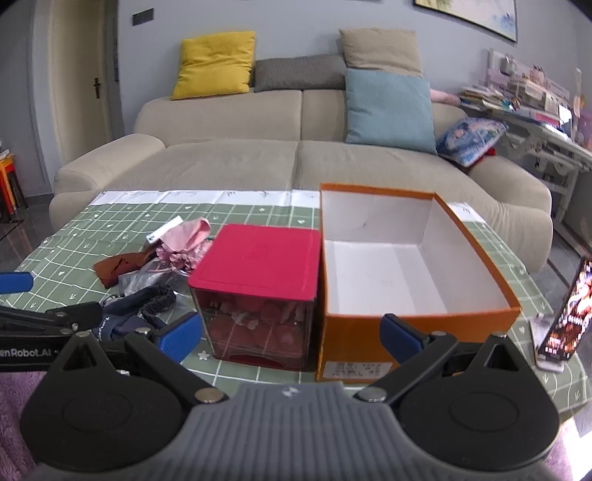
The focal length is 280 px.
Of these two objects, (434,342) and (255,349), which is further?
(255,349)

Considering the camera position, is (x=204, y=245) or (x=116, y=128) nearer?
(x=204, y=245)

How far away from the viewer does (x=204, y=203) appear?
65.5 centimetres

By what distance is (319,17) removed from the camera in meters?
1.10

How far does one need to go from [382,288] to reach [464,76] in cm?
158.3

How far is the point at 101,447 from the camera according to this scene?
3.5cm

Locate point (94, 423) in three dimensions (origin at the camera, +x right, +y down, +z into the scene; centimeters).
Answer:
(-4.5, 3.9, 4.1)

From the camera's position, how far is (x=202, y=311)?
0.26 m

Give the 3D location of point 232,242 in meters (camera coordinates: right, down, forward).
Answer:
(-0.064, -0.007, 0.292)

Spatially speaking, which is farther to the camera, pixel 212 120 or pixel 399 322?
pixel 212 120

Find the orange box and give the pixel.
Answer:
(407,266)

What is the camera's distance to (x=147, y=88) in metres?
1.36

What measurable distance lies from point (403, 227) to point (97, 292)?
1.814 feet

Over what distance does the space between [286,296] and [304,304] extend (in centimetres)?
1.7

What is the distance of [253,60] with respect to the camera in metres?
1.25

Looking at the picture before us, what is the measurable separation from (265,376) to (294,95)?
1.31 meters

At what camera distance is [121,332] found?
0.958 feet

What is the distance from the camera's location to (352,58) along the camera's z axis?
116.0 cm
